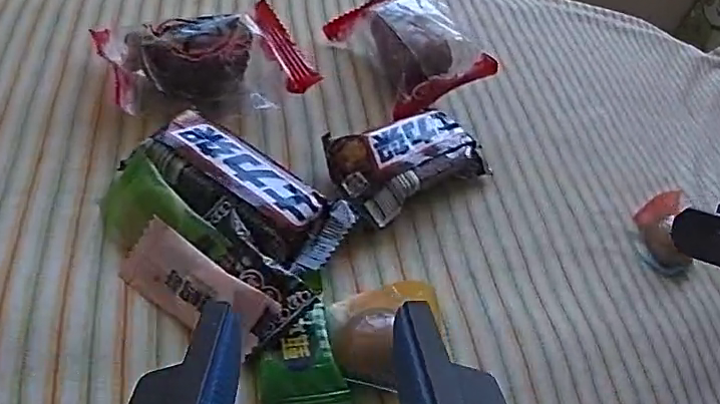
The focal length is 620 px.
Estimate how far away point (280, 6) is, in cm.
31.7
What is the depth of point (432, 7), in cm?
28.0
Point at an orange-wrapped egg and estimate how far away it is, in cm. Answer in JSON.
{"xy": [367, 338], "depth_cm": 17.5}
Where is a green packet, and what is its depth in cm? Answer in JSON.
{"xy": [295, 373], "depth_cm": 16.6}
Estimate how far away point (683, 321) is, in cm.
23.2
